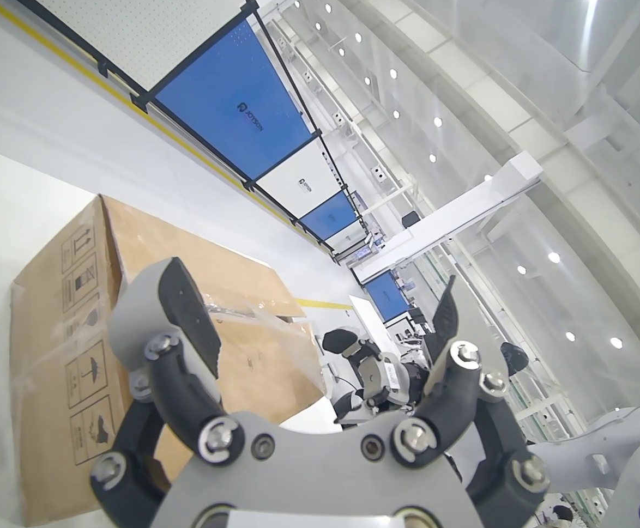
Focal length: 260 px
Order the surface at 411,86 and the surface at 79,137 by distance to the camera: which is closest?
surface at 79,137
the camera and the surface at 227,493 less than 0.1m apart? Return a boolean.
True
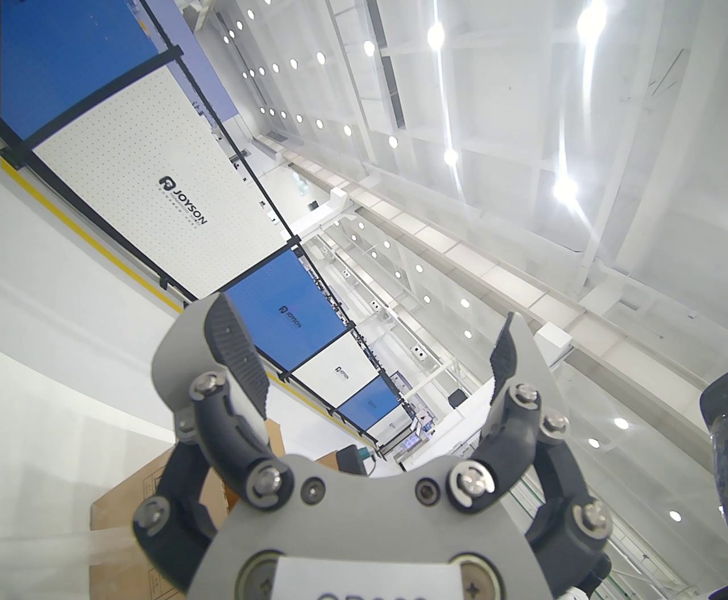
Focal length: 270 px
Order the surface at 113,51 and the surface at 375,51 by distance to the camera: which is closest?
surface at 113,51
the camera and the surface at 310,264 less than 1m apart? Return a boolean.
False
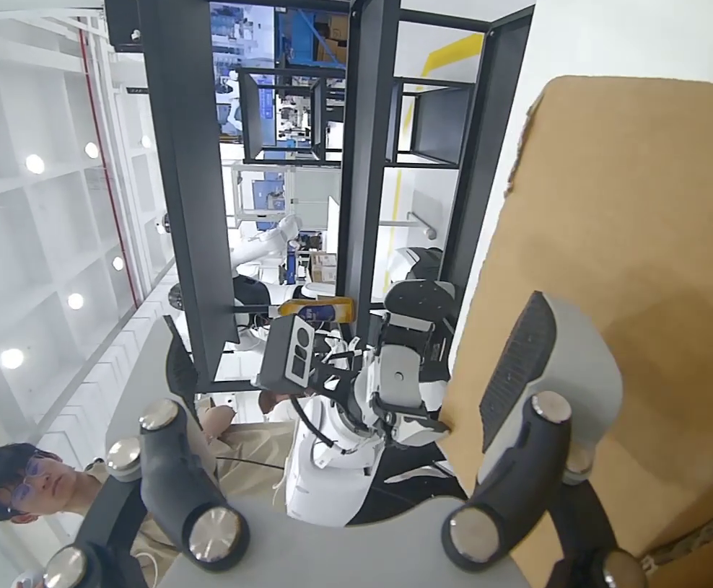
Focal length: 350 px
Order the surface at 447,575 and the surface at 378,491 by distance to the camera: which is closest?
surface at 447,575
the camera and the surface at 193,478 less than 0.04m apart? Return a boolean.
False
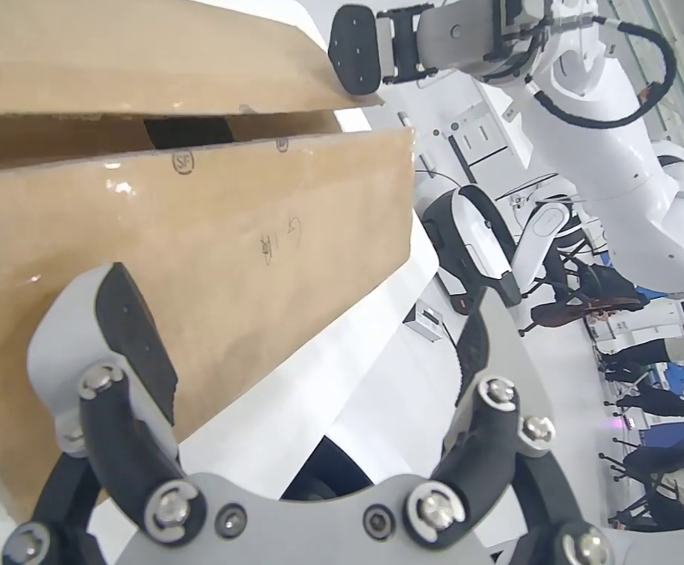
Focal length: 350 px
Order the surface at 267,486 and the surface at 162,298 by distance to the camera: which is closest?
surface at 162,298
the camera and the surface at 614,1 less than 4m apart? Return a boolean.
False
